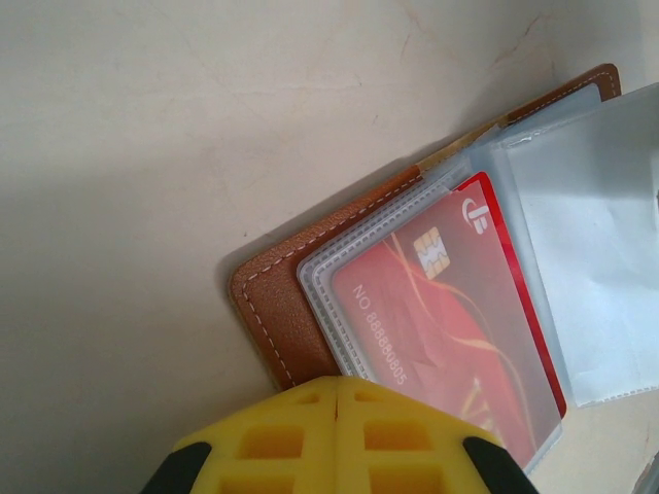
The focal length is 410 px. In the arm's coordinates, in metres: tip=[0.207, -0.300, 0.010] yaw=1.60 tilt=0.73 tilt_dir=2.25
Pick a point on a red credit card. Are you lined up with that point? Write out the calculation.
Red credit card: at (442, 320)
Going straight down, the gripper lands at: (334, 395)
Gap right in the image ≈ 0.023 m
Gap up in the image ≈ 0.016 m
Image right, in the arm's axes = (cos(yaw), sin(yaw)) = (cos(1.60), sin(1.60)) = (-0.029, 1.000)
Image up, in the arm's axes = (-sin(yaw), cos(yaw)) = (-1.000, -0.029)
Move = gap right × image right + gap up × image up = 0.023 × (-0.029, 1.000) + 0.016 × (-1.000, -0.029) = (-0.017, 0.023) m
Target = tip + move = (0.207, -0.300) + (-0.017, 0.023) = (0.190, -0.277) m
Length of the move = √((-0.017)² + 0.023²) = 0.029 m
Lined up (within 0.02 m)? 0.029 ≥ 0.02, so no
